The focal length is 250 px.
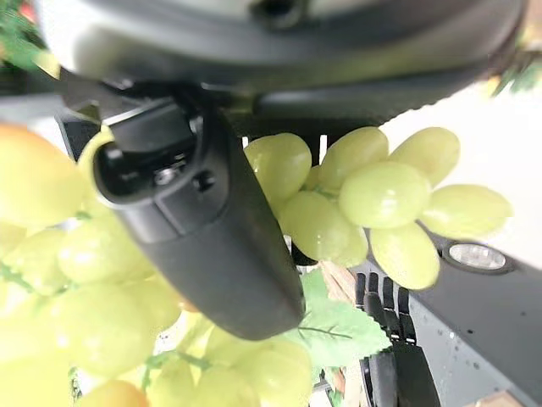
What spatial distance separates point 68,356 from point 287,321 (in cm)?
6.3

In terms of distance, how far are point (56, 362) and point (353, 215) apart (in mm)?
99

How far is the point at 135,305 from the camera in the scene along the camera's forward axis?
0.246ft

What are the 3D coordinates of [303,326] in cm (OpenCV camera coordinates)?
(1.4, 4.8, 10.5)

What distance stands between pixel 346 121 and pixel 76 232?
0.087m

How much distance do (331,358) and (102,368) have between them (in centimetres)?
8.4

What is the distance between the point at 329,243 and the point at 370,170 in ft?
0.094

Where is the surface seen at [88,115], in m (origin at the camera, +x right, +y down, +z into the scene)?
(-0.050, -0.026, 0.071)

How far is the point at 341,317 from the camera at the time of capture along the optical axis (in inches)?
4.40

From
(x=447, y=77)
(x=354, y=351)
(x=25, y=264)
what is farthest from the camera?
(x=354, y=351)

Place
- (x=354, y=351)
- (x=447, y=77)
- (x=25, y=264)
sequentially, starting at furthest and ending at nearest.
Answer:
(x=354, y=351) → (x=25, y=264) → (x=447, y=77)

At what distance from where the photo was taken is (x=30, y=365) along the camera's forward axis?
0.226 ft

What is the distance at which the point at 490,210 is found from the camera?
3.67 inches

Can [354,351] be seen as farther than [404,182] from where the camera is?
Yes

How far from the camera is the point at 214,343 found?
0.083m

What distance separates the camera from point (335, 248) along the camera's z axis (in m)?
0.092

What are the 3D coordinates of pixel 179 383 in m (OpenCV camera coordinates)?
(-0.028, 0.054, 0.079)

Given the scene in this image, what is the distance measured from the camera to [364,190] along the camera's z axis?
0.279 ft

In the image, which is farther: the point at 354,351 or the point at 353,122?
the point at 354,351

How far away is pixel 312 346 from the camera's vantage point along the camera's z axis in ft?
0.347

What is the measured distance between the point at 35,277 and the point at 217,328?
0.055 metres

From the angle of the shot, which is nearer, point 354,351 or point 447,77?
point 447,77

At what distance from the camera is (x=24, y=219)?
0.067 m
